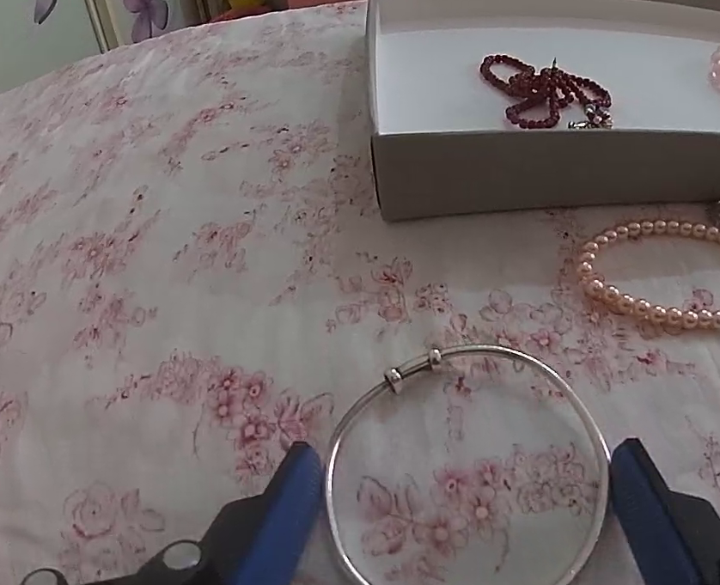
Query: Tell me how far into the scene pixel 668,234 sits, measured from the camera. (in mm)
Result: That's 163 millimeters.
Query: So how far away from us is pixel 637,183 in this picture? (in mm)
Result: About 163 millimeters from the camera.
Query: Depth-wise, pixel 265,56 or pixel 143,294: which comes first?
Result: Pixel 143,294 is the nearer one.
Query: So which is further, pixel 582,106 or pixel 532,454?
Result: Pixel 582,106 lies farther out.
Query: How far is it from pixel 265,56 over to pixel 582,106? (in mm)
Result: Close to 193 millimeters.
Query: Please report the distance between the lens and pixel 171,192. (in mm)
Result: 217 millimeters or so.
